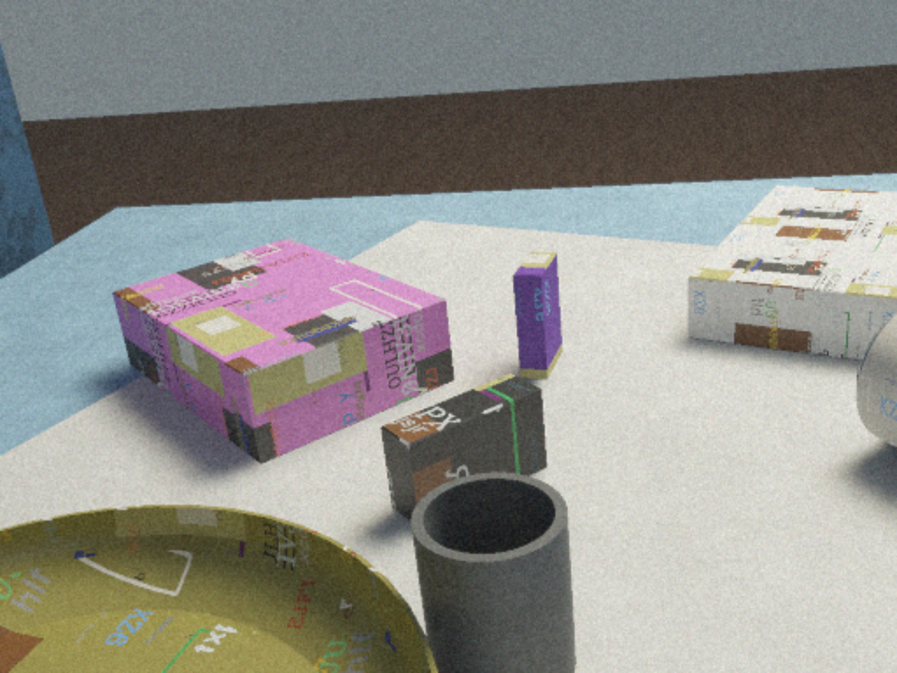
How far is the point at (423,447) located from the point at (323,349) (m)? 0.10
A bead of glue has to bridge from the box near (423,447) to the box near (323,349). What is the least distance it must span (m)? 0.08
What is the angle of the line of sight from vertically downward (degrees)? 67
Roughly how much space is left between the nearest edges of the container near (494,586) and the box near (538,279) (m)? 0.19
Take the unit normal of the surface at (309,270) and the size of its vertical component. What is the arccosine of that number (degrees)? 0
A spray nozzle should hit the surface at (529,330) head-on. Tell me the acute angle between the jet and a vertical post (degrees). 90
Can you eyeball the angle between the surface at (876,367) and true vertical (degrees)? 23
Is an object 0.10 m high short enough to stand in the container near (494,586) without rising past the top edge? No
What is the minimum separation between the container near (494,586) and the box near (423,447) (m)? 0.06
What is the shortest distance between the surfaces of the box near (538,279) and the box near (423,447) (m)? 0.07
